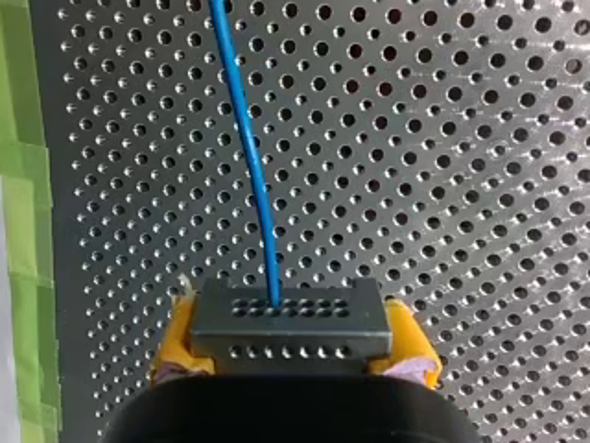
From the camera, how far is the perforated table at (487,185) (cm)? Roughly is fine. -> 34 cm
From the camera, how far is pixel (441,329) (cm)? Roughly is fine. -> 38 cm
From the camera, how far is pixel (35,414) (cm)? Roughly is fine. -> 49 cm
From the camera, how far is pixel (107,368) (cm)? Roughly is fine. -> 46 cm
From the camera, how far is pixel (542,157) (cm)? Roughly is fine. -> 33 cm
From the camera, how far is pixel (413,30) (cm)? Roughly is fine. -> 32 cm
